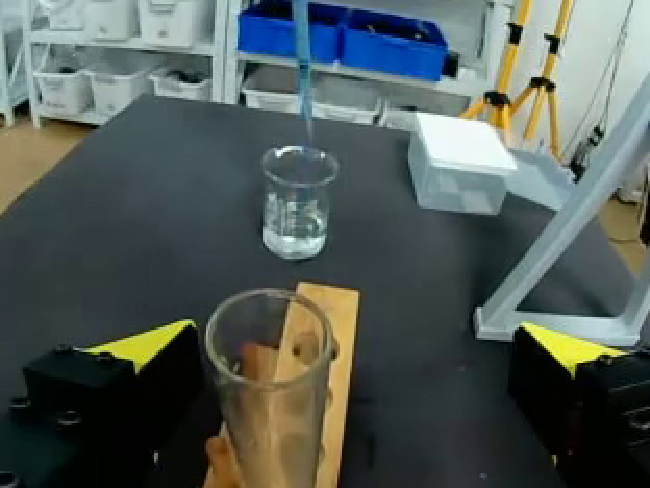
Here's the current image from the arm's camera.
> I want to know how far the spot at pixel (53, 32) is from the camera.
Approx. 174.9 cm
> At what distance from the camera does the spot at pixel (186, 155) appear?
Approx. 52.0 cm
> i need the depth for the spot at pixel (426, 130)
Approx. 49.9 cm
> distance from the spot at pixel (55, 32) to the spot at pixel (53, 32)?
Approx. 1.4 cm
